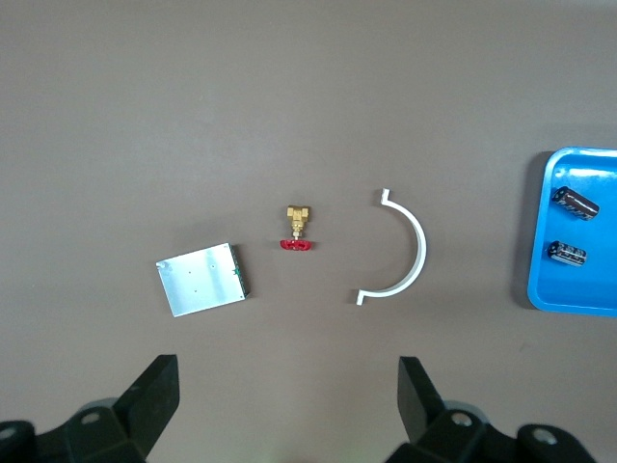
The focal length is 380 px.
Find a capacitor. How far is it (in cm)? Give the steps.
Position in the image: (585, 209)
Edge pixels: (556, 191), (595, 215)
Size in the image = √((595 - 556)² + (215 - 191)²) = 46 px
Actual size ≈ 6.9 cm
Distance = focal length × actual size / size in the image = 380 × 6.9 / 46 = 57.0 cm
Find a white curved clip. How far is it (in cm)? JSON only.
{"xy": [420, 236], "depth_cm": 60.9}
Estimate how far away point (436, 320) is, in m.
0.649
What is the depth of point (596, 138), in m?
0.601
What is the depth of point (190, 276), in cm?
62.4
